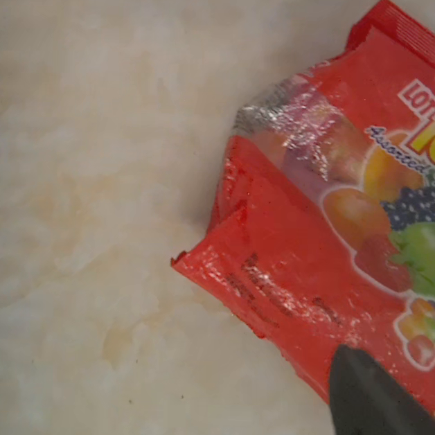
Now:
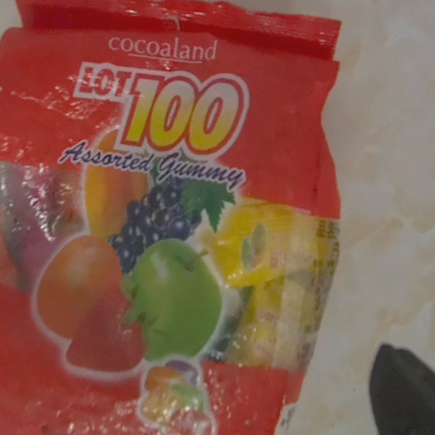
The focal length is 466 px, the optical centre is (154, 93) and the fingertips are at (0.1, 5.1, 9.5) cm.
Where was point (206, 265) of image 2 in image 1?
out of view
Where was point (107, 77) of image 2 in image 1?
[422, 97]
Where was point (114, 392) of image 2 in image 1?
[383, 300]
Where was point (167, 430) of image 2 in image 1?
[407, 345]
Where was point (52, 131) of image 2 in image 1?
[370, 108]
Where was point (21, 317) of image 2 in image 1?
[315, 215]
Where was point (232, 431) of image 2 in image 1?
out of view
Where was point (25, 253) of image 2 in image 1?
[297, 174]
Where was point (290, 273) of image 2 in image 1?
out of view
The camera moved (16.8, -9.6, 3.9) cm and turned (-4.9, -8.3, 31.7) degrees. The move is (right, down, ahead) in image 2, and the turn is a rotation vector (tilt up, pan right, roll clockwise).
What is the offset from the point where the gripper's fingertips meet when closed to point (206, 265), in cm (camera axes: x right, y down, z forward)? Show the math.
Same point in image 1: out of view, so can't triangulate
Depth ≈ 15.7 cm
Right of the camera ≈ 1.8 cm
Down from the camera ≈ 5.4 cm
From the fingertips = (right, down, depth) − fingertips = (1.8, 5.4, 15.7) − (0.1, 5.1, 9.5) = (1.7, 0.3, 6.2) cm
If I closed now, would that point be between the fingertips? no
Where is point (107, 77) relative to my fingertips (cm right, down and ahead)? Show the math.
Same point in image 1: (422, 97)
Lens distortion: small
Without the rotation = (422, 97) rotated by (4.9, 8.3, -31.7) degrees = (468, -120)
Parallax in x = 468 − 107 = 361 px
Pixels from centre = 468 − 154 = 314 px
Depth = (focal length × move right − pixels from centre × move ahead) / parallax = (466 × 16.8 − 314 × 3.9) / 361 = (7828.8 − 1224.6) / 361 = 6604.2 / 361 = 18.3 cm
Right of the camera = (x − centre x) × depth / focal length = (107 − 154) × 18.3 / 466 = -1.8 cm
Down from the camera = (y − centre y) × depth / focal length = (77 − 93) × 18.3 / 466 = -0.6 cm
From the fingertips = (right, down, depth) − fingertips = (-1.8, -0.6, 18.3) − (0.1, 5.1, 9.5) = (-1.9, -5.7, 8.8) cm
If I closed now, would that point be between the fingertips? no
